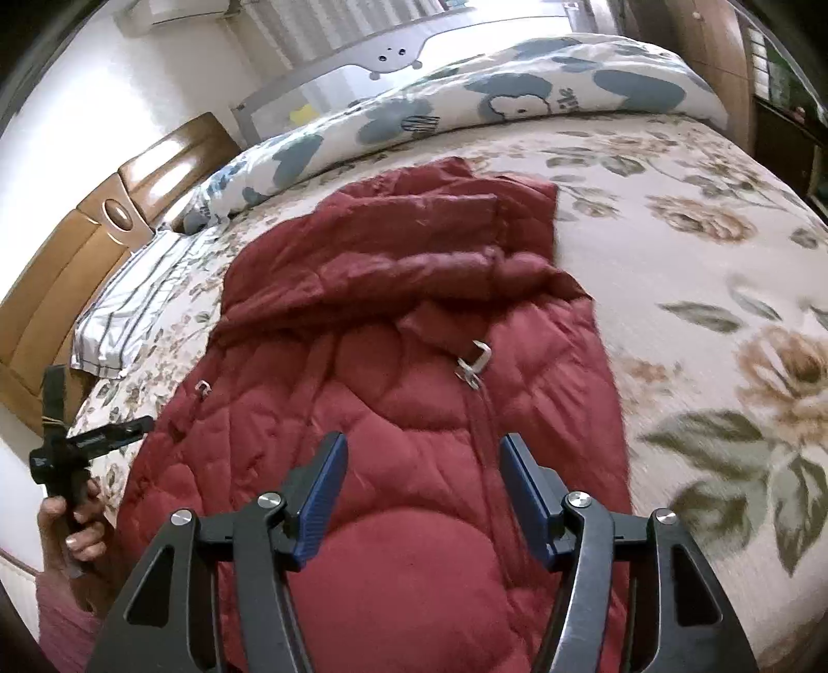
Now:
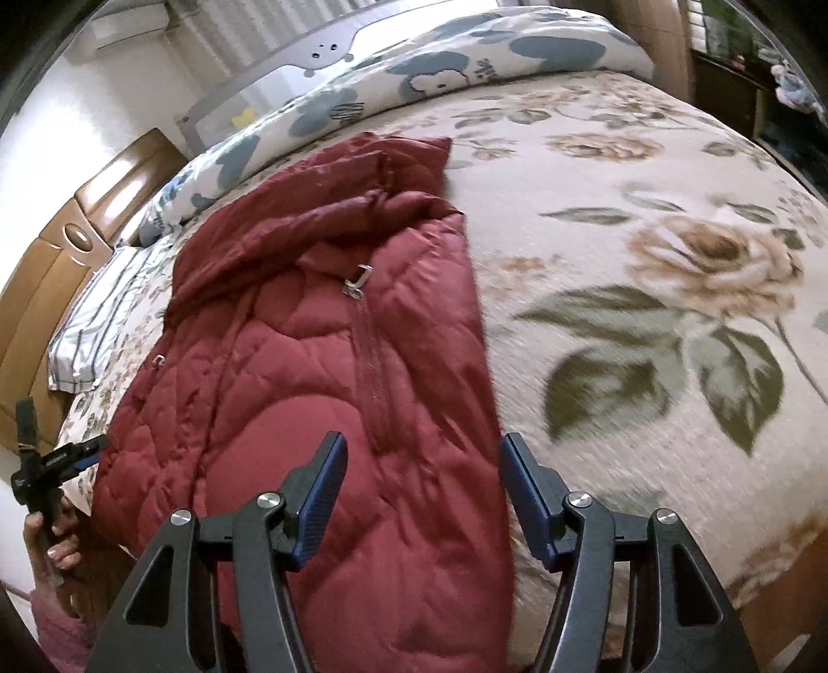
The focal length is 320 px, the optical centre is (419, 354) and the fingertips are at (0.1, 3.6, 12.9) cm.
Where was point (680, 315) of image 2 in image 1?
[771, 446]
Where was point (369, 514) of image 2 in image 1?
[501, 647]
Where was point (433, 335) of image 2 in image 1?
[588, 476]
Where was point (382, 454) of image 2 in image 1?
[515, 588]
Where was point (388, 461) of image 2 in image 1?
[522, 595]
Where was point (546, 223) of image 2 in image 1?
[666, 319]
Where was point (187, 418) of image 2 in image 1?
[248, 485]
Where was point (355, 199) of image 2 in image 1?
[471, 255]
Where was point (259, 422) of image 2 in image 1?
[360, 531]
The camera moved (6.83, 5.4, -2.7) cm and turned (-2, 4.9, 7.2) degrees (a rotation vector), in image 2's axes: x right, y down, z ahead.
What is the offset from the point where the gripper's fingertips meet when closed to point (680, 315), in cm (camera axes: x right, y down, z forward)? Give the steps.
Match in image 1: (771, 446)
Lens distortion: too large to triangulate
Depth ≈ 15.2 cm
Right of the camera ≈ 16.6 cm
Down from the camera ≈ -2.5 cm
From the fingertips = (right, down, depth) - fingertips = (16.6, -2.5, 15.2) - (0.1, 3.6, 12.9) = (16.5, -6.1, 2.3) cm
Between the fingers? no
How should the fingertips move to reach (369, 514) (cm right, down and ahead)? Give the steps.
Match in image 1: (501, 647)
Lens distortion: too large to triangulate
Depth ≈ 13.4 cm
Right of the camera ≈ -2.4 cm
Down from the camera ≈ 7.4 cm
From the fingertips = (right, down, depth) - fingertips = (-2.4, 7.4, 13.4) - (0.1, 3.6, 12.9) = (-2.5, 3.8, 0.5) cm
Between the fingers? no
